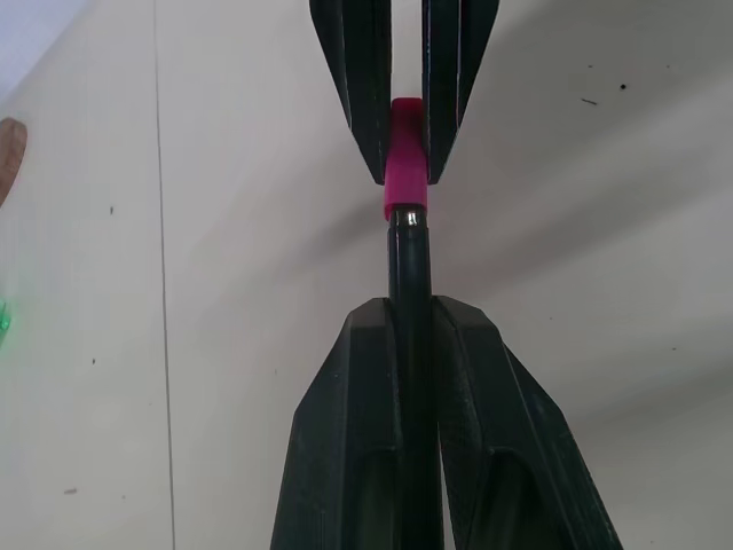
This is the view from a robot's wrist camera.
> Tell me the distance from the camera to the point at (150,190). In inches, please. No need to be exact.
~12 in
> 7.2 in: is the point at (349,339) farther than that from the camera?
no
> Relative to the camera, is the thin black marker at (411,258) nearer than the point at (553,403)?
no
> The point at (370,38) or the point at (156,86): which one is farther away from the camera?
the point at (156,86)
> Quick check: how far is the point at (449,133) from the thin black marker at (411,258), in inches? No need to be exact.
~1 in
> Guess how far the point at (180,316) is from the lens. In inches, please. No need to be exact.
~9 in
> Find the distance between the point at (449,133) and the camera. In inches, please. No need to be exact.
~4 in
